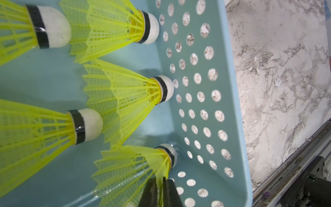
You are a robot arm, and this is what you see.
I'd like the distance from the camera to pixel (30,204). 0.103 m
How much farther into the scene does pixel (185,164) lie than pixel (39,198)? 0.046 m
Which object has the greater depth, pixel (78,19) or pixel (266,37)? pixel (266,37)
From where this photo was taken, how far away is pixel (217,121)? 0.110 m
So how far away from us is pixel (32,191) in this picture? 0.103 m
